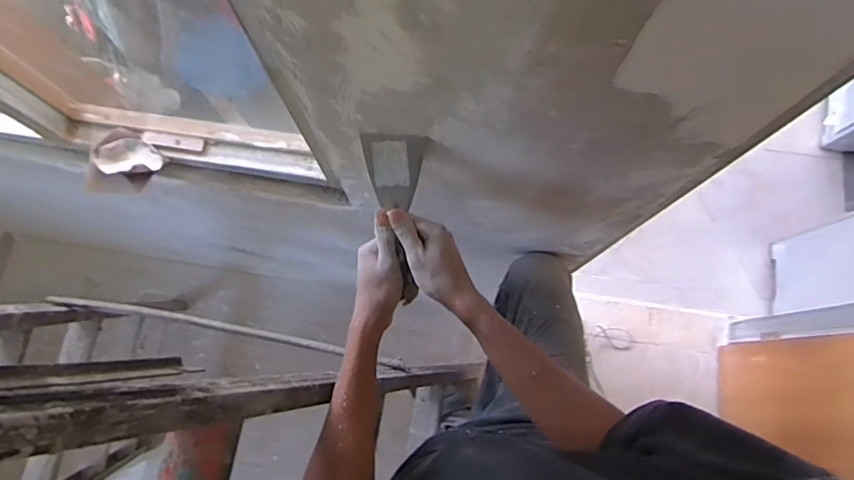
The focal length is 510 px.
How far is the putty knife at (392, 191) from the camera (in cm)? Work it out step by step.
Opposite edges: (415, 135), (405, 303)
Physical span across the view ≈ 18.8 cm
Span in pixels = sqrt((415 - 405)^2 + (303 - 135)^2) = 168 px
Depth = focal length * physical span / span in pixels = 510 * 18.8 / 168 = 57.1 cm
